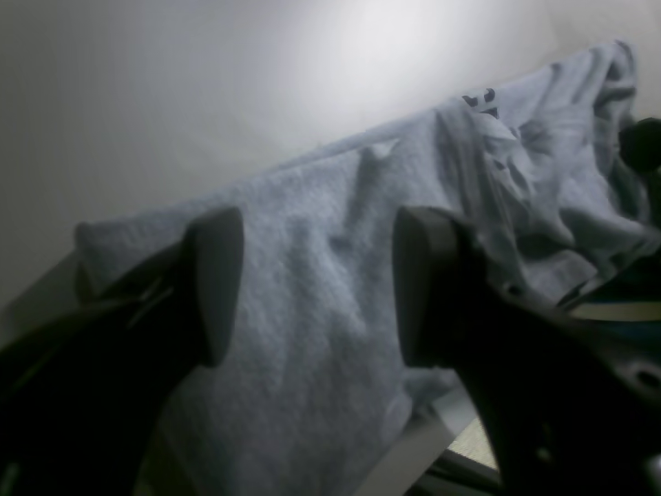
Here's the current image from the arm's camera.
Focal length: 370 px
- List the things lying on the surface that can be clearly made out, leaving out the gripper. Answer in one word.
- Cloth
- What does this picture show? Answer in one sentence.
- It shows a close view of a rumpled grey-blue fabric on a smooth grey surface, with a dark two-fingered gripper in front of it.
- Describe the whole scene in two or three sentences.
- A crumpled grey-blue cloth lies across a plain, pale grey surface, with its far end bunched up towards the upper right. Two dark, blurry gripper fingers reach in from the lower left and lower right. Some dark items are partly visible along the right side.
- Can you tell how far pixel [302, 400] is from the camera (mm)?
- 164 millimetres
- Which sits further from the lens, pixel [402, 51] or the cloth at [309, 373]?
- pixel [402, 51]
